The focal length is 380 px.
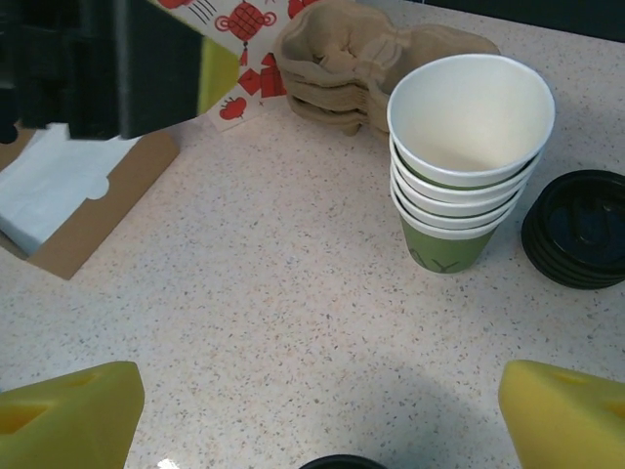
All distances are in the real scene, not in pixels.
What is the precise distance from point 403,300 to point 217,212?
0.762ft

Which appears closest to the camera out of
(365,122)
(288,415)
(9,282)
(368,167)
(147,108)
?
(147,108)

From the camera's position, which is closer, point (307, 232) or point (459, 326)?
point (459, 326)

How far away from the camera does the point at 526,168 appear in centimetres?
20.8

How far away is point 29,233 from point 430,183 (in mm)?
491

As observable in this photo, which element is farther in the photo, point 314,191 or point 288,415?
point 314,191

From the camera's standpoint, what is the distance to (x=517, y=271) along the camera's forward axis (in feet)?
1.115

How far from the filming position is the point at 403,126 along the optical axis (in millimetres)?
234

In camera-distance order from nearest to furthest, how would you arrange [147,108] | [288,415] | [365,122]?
[147,108]
[288,415]
[365,122]

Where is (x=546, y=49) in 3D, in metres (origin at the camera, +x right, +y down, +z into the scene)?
(0.278, -0.226, 0.453)

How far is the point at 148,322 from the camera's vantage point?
39.5 centimetres

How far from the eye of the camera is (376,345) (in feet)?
1.103

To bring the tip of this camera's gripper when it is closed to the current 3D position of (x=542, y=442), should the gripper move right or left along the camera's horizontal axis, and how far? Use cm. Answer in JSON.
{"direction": "right", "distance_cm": 4.5}

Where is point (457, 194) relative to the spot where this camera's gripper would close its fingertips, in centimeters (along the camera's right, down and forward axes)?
(7.8, -5.9, 11.9)

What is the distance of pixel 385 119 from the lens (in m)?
0.347

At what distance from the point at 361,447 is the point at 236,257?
21.7 cm

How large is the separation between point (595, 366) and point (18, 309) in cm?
58.2

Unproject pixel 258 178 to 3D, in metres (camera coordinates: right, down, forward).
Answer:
(-0.066, -0.071, 0.455)

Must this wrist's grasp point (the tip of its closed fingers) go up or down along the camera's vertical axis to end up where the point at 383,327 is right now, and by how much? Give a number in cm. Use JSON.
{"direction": "down", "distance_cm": 4.5}

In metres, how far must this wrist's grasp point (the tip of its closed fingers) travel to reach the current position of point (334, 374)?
0.254

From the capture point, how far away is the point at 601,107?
1.312 feet

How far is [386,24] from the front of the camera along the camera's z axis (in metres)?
0.371

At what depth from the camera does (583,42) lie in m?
0.446

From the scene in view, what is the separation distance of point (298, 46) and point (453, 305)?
0.997 ft

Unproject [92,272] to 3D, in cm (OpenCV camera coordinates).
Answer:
(-25.9, 3.9, 44.3)

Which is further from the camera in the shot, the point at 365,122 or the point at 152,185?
the point at 152,185

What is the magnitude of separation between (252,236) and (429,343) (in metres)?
0.210
